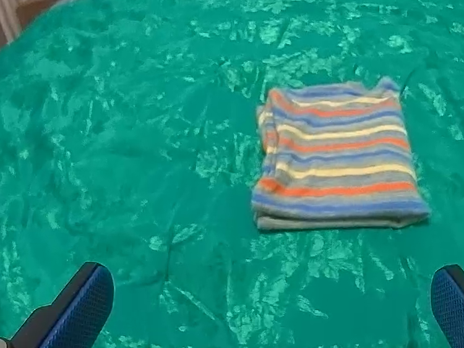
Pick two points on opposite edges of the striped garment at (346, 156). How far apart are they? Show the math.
Real span ~ 18.0 cm
Edge pixels: (262, 164), (411, 150)
Span in the image = sqrt((411 - 262)**2 + (164 - 150)**2) = 150 px
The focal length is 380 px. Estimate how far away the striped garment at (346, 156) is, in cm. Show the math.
Distance = focal length * real span / span in the image = 380 * 18.0 / 150 = 45.6 cm
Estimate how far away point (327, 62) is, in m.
0.642
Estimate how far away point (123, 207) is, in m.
0.434
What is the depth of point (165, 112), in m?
0.568
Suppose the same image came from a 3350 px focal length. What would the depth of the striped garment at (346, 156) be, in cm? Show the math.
Distance = focal length * real span / span in the image = 3350 * 18.0 / 150 = 402.0 cm
